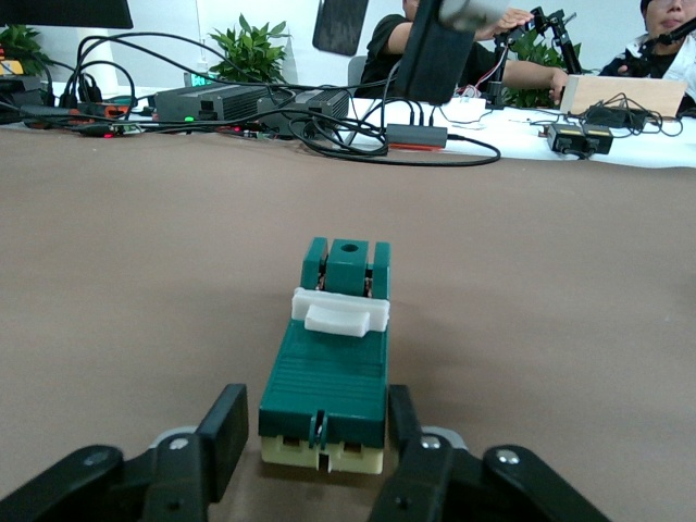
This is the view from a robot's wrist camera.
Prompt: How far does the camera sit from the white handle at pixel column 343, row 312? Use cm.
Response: 16.3 centimetres

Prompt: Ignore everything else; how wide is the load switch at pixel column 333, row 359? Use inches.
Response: 1.7 inches

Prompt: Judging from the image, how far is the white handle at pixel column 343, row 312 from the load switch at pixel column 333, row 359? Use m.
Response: 0.018 metres

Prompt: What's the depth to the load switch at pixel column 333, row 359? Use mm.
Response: 162 millimetres

